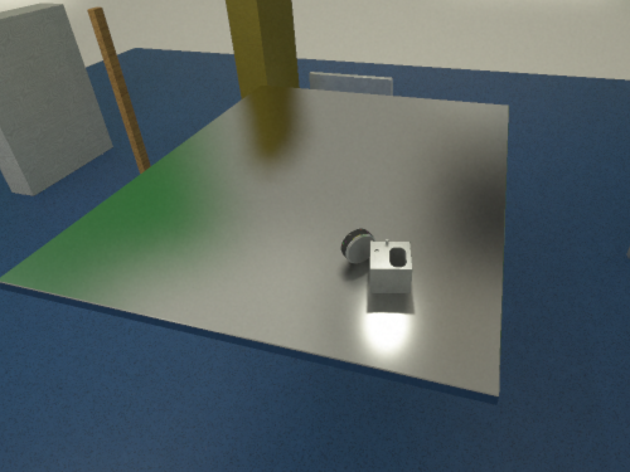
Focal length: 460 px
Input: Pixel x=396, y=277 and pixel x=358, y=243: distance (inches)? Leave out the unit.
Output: 5.2
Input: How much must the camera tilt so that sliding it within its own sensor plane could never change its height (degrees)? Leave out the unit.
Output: 53
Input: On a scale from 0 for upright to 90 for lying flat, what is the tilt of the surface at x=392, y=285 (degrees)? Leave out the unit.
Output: 0
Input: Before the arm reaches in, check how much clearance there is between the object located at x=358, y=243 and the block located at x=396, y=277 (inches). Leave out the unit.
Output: 0.6
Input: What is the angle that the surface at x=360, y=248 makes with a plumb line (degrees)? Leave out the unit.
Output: 0
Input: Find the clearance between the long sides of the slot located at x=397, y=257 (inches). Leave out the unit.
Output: 1.5
